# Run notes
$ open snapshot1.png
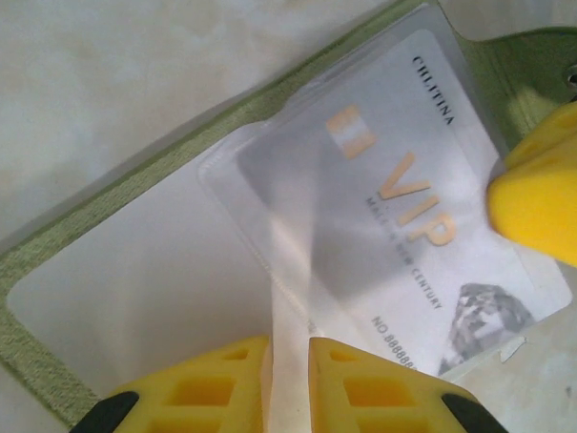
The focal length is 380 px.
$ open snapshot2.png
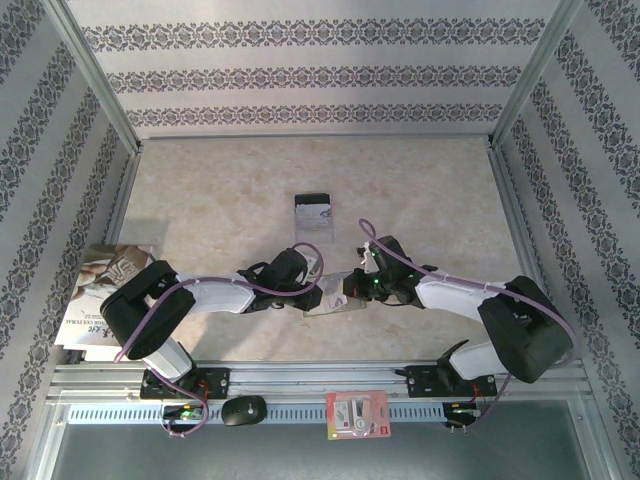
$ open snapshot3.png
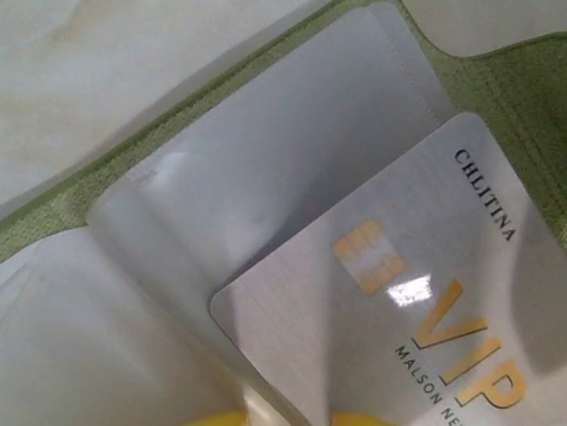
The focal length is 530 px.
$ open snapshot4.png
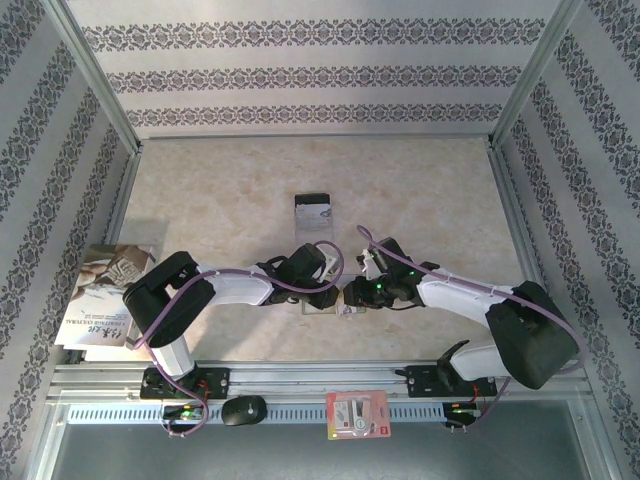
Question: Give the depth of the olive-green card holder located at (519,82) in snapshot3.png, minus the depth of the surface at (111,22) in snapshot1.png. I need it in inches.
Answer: 1.6

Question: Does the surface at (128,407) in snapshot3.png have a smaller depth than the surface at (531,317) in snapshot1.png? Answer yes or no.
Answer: yes

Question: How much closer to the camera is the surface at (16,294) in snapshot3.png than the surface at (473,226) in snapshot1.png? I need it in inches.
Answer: 0.9

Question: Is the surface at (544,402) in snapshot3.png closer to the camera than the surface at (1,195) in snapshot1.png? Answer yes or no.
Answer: no

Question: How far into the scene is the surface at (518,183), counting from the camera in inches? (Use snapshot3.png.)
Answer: 3.6

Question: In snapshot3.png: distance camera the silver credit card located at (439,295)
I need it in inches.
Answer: 3.6

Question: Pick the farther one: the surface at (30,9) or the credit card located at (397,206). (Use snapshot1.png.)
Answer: credit card located at (397,206)

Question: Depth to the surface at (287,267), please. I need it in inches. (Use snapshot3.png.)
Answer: 3.4

